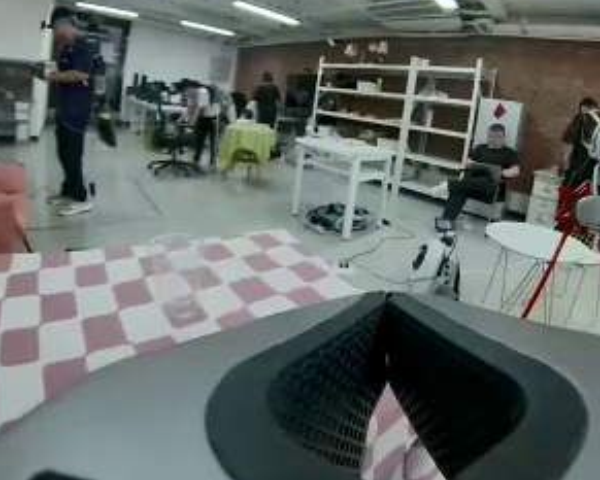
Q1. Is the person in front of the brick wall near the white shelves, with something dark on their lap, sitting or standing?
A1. That person is sitting.

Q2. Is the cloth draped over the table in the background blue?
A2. No, the cloth on the background table is yellow-green.

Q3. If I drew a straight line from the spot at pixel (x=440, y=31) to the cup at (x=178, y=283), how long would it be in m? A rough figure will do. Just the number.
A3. 4.8

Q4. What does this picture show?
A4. It shows a gripper with black textured fingers by a table with a pink-and-white checkered surface and a clear cup on it, in a large workspace with several people, white shelves and a brick wall.

